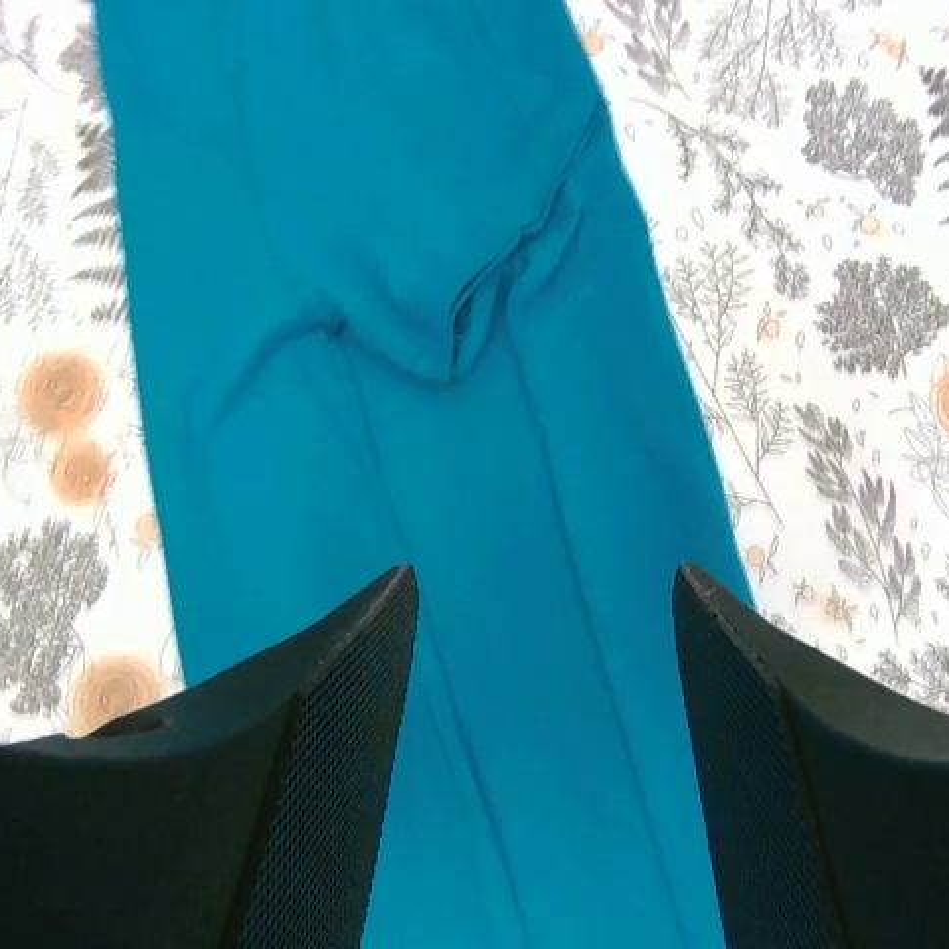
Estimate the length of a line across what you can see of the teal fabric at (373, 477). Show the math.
Real size: about 24.8 cm
Edge pixels: (156, 504), (704, 437)
Size in the image = sqrt((704 - 156)^2 + (504 - 437)^2) = 552 px
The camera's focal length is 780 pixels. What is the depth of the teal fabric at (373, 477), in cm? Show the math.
Distance from the camera = focal length * real size / size in the image = 780 * 24.8 / 552 = 35.0 cm
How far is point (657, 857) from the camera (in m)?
0.324
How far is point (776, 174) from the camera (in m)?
0.375
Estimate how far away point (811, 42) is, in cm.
38.6
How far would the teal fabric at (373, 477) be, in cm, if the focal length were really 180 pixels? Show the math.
Distance from the camera = focal length * real size / size in the image = 180 * 24.8 / 552 = 8.1 cm
